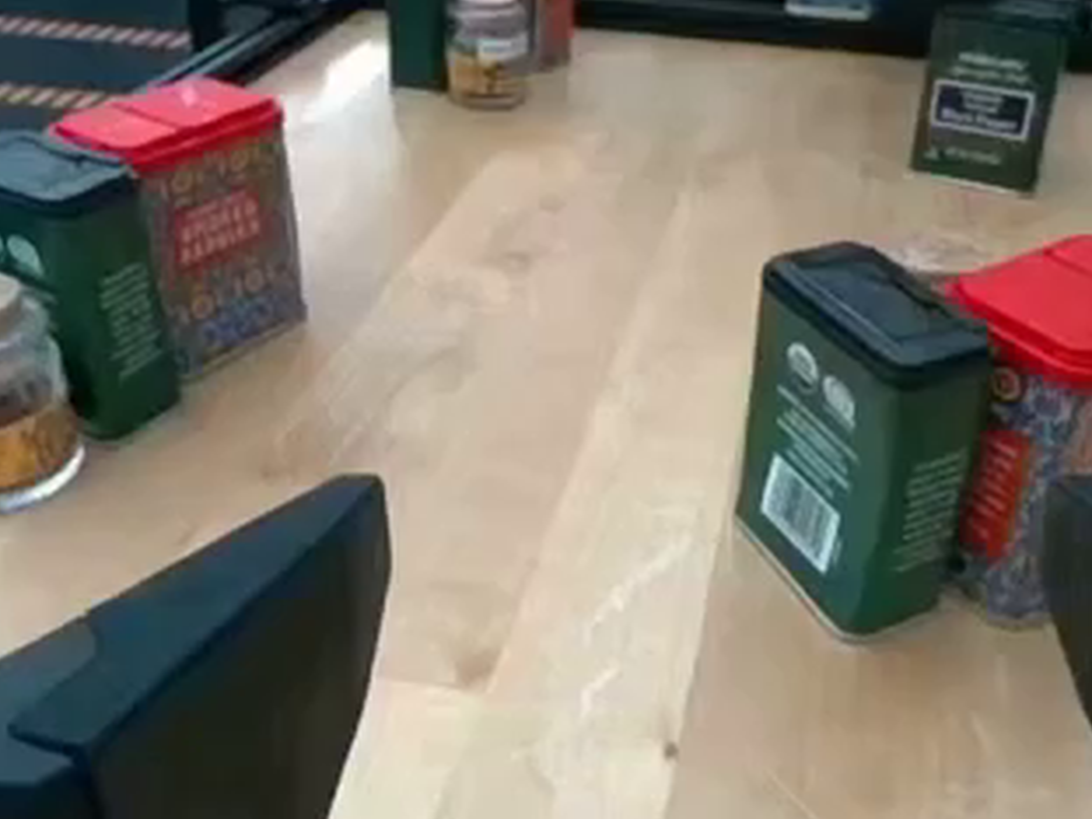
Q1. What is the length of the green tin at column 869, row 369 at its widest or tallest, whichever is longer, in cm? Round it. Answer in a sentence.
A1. Along its longest axis, the green tin at column 869, row 369 measures 9 centimetres.

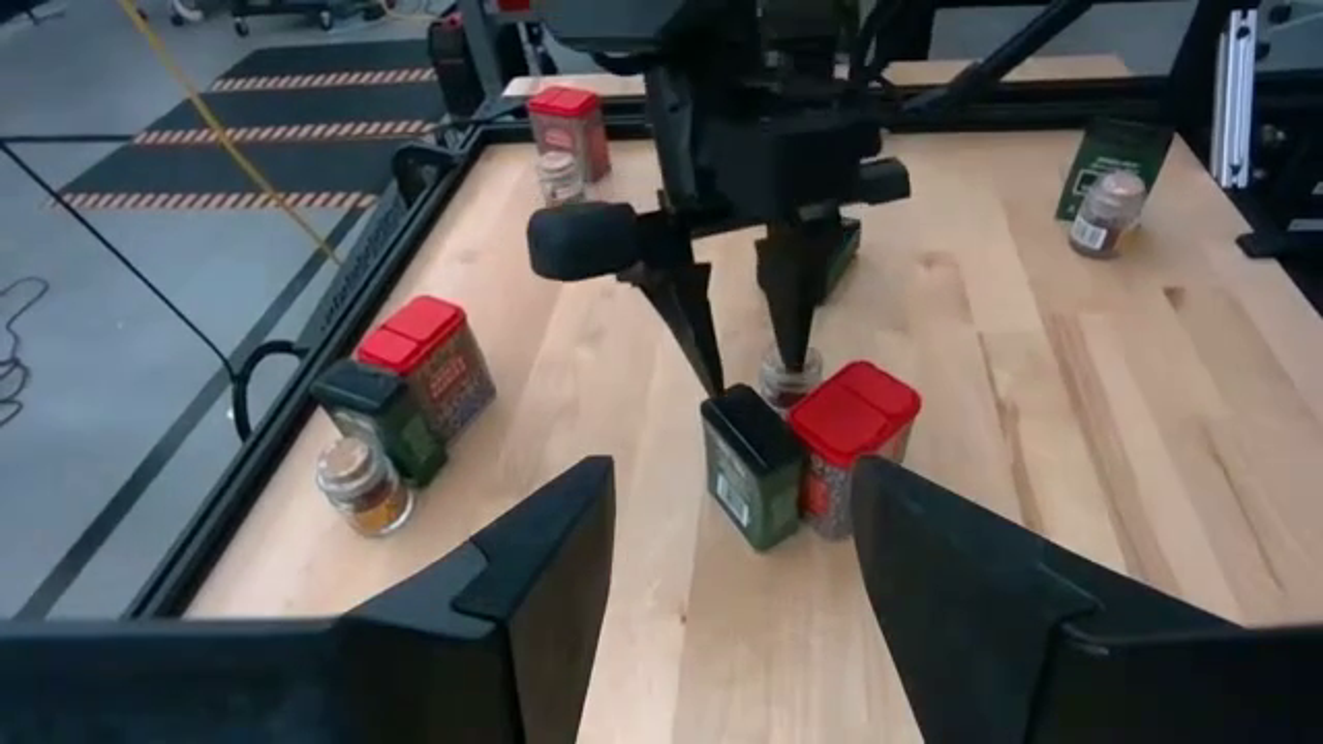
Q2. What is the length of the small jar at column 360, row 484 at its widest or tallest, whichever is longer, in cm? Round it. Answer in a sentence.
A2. Along its longest axis, the small jar at column 360, row 484 measures 7 centimetres.

